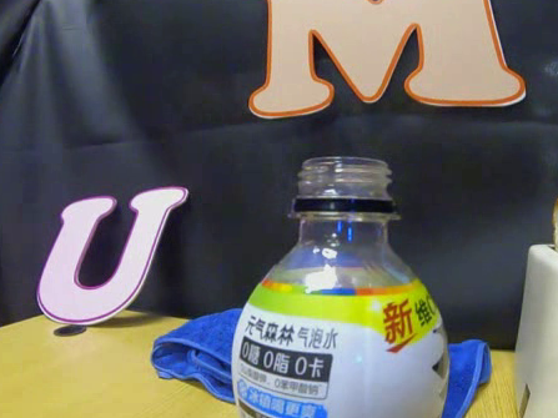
**how far away is point (28, 246) from the camera in this shot
(a) 1.535m (b) 5.890m (c) 3.007m (d) 0.784m**
d

**Give me the direct distance from point (442, 59) to point (275, 44).
(a) 0.149m (b) 0.238m**
b

**How do point (442, 59) and point (51, 116) compare, which is closer to the camera?
(a) point (442, 59) (b) point (51, 116)**
a

